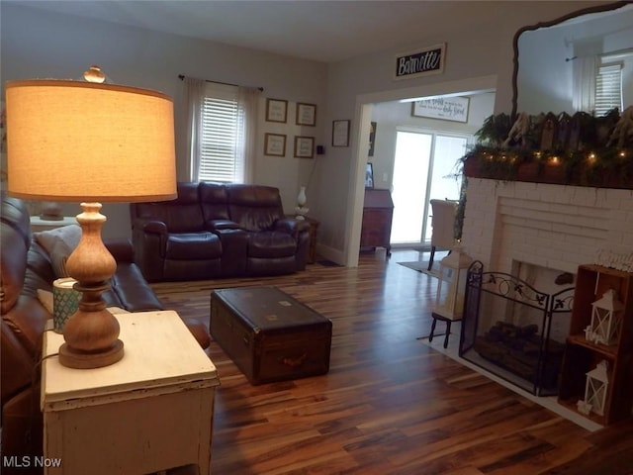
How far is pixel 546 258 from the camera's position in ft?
10.6

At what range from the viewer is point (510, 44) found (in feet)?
12.2

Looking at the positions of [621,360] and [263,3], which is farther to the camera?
[263,3]

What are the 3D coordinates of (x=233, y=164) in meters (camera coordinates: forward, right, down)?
(5.95, -1.03, -0.91)

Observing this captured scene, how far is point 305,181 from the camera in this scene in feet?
21.3

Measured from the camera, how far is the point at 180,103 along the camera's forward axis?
18.0 feet

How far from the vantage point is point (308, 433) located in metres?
2.28

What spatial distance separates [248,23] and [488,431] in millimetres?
4145

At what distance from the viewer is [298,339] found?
279 cm

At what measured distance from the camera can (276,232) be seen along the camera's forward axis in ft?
17.9

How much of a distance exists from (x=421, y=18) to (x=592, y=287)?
270cm

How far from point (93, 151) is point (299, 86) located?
17.6 ft

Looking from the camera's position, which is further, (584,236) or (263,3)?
(263,3)

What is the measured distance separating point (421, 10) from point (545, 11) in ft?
3.16

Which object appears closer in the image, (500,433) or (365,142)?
(500,433)

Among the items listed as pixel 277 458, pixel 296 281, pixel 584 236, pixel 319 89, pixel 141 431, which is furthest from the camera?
pixel 319 89

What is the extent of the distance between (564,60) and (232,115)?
148 inches

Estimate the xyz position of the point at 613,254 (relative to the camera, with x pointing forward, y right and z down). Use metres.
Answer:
(2.73, 1.71, 0.10)

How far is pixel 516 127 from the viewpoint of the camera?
3.29 meters

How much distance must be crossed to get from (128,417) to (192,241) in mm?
3575

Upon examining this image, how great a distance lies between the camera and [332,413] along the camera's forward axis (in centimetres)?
249

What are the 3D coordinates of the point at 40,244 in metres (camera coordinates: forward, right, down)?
(2.72, -1.58, 0.04)

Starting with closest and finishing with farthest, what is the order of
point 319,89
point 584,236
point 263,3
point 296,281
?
1. point 584,236
2. point 263,3
3. point 296,281
4. point 319,89
